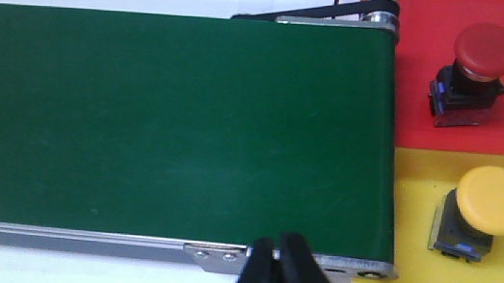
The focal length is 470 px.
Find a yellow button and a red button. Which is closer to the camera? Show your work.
Yellow button: at (494, 201), depth ≈ 24.6 cm
Red button: at (488, 50), depth ≈ 28.3 cm
Compare the depths: 24.6 < 28.3
Closer to the camera: yellow button
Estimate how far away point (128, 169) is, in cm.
27.2
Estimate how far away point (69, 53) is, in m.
0.306
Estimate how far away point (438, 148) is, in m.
0.310
